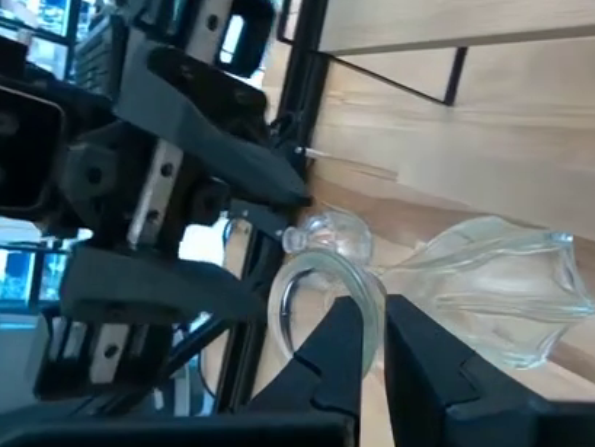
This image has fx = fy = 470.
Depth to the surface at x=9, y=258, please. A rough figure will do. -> 3.07m.
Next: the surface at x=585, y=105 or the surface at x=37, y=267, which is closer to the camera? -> The surface at x=585, y=105.
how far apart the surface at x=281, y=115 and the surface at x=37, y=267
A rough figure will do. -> 3.04m.
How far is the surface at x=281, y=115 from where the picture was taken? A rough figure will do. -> 0.64m.
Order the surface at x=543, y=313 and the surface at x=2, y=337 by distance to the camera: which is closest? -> The surface at x=543, y=313.
